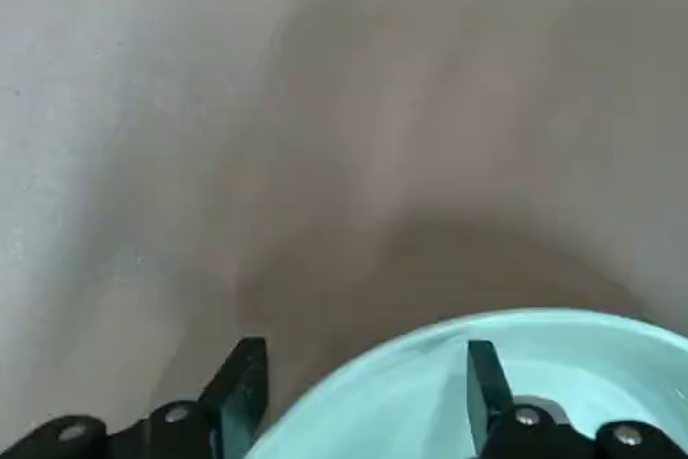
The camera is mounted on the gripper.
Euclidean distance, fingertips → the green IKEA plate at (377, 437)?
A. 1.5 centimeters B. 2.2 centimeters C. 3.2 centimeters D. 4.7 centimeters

C. 3.2 centimeters

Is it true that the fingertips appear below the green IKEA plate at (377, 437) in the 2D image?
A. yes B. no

B. no

